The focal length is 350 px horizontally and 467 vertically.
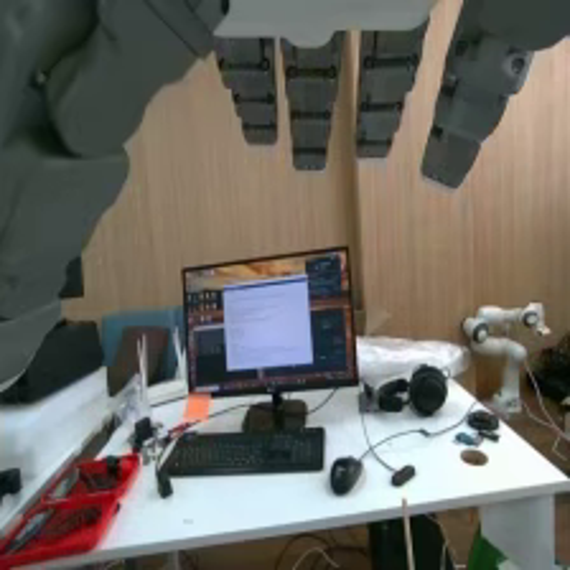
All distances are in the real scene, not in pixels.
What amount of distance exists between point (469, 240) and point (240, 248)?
1.69m

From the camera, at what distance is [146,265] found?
8.826ft

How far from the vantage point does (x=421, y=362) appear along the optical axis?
3.696 feet

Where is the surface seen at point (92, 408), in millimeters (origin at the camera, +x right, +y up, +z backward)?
(-691, -332, -1221)

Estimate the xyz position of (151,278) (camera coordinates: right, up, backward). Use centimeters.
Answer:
(-106.3, 3.0, -269.5)

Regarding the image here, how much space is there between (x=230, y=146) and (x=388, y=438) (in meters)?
2.18

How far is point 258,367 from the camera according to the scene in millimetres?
1074

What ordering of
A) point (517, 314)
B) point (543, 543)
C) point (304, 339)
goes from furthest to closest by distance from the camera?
point (517, 314) > point (304, 339) > point (543, 543)

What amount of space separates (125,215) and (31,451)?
195.5 centimetres

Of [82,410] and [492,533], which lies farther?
[82,410]

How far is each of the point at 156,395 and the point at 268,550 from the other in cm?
78.2

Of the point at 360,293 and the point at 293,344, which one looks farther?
the point at 360,293

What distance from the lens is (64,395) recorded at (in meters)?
1.10

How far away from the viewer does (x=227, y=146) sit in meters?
2.67

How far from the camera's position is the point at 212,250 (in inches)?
106.50

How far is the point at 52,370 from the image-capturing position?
107.8 cm

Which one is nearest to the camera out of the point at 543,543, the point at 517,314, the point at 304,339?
the point at 543,543

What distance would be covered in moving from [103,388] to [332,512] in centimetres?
97.0

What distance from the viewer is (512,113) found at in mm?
2581

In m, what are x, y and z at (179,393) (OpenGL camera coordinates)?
(-0.438, -0.331, -1.395)

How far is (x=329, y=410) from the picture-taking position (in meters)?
1.11

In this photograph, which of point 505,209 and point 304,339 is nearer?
point 304,339

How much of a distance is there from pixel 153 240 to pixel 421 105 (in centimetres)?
210.8
